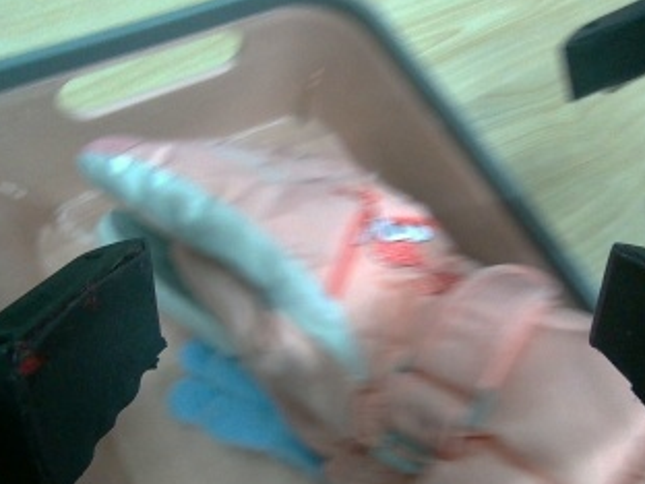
<question>Distance, the glove seen at (309, 284) to the surface at (261, 331)? Roughly is fine.</question>
<answer>around 3 centimeters</answer>
<question>In the actual world, the surface at (71, 416) is how far from the surface at (530, 40)? Roughly is fine.</question>
<answer>around 38 centimeters</answer>
<question>Work out which of the glove seen at (309, 284) and the surface at (207, 94) is closer to the camera.</question>
<answer>the glove seen at (309, 284)</answer>
<question>Not the pixel distance, the real one: how far is the surface at (600, 212) from the surface at (207, 94)? Roughly is fine.</question>
<answer>around 25 centimeters</answer>
<question>Quick sanity check: the surface at (530, 40) more than 80 centimeters out from the camera? Answer yes or no.</question>
<answer>no</answer>
<question>What is the Euclidean distance between the surface at (468, 429) and the surface at (170, 79)? Roughly is fine.</question>
<answer>around 26 centimeters</answer>
